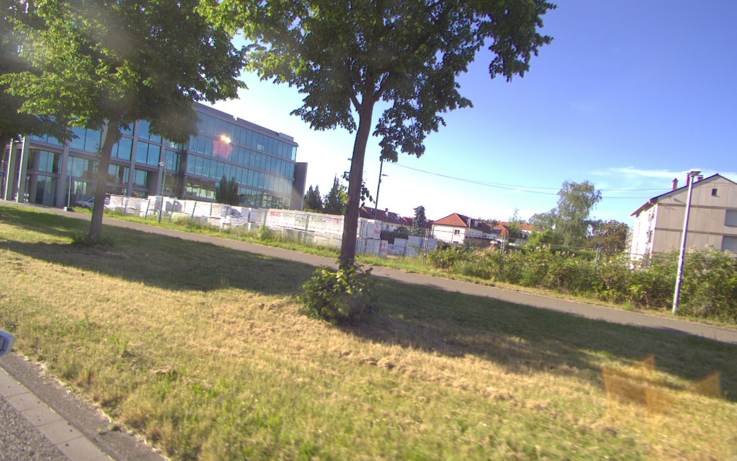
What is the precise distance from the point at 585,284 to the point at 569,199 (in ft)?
128

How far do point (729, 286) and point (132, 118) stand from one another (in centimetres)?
1997

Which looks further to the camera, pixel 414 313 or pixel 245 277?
pixel 245 277

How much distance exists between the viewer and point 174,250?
13974 millimetres

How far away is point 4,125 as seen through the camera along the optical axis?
14978mm

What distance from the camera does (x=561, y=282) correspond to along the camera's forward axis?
15.1 meters

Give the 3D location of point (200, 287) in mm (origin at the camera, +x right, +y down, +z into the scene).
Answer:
(-3786, 1015, 8474)

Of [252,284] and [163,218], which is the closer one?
[252,284]

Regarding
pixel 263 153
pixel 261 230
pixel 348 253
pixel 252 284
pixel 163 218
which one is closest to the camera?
pixel 348 253

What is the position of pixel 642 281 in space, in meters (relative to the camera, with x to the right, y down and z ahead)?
(9.59, 1.39, 13.32)

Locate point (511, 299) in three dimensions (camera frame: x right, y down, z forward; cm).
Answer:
(444, 178, 1191)

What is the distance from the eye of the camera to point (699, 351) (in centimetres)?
737

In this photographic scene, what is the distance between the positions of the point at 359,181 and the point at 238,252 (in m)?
10.5

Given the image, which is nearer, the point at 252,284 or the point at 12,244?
the point at 252,284

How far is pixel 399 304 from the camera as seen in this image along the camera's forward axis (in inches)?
352

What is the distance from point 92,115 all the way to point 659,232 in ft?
176

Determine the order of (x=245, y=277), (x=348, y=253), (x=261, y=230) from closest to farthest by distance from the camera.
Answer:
(x=348, y=253), (x=245, y=277), (x=261, y=230)

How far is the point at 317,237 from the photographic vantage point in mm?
21373

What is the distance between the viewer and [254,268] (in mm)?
12018

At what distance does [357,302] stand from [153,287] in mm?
4373

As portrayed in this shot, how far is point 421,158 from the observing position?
28.6 feet

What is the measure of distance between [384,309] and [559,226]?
47576mm

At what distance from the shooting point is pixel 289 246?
21.1 m
